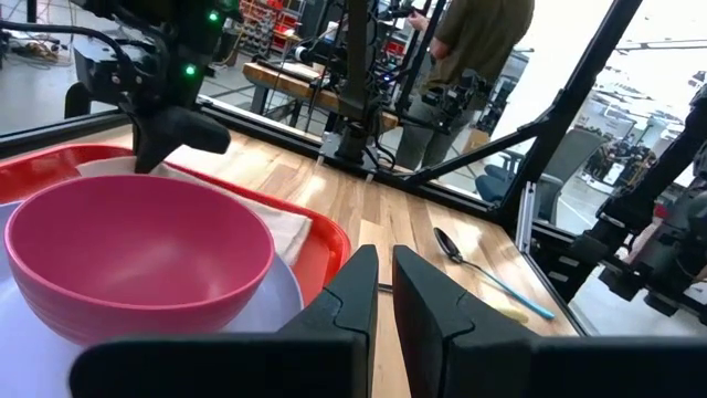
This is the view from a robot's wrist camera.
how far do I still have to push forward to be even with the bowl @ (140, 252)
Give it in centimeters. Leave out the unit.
16.1
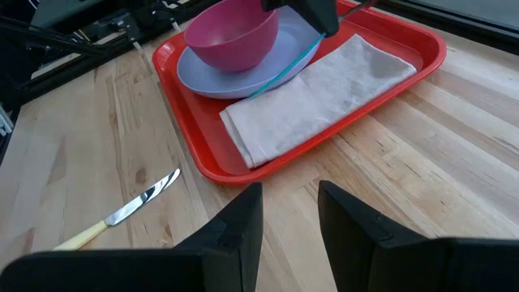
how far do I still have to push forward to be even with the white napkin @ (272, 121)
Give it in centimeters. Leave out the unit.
23.6
